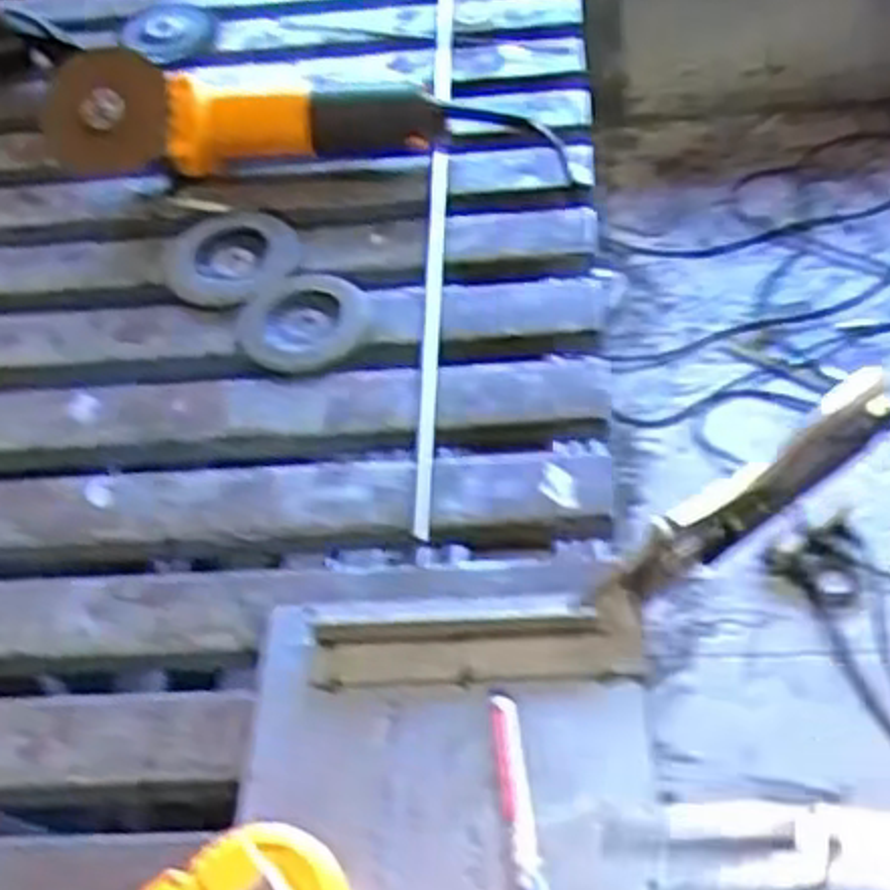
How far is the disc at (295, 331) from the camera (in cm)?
82.4
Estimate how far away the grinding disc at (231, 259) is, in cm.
87.4
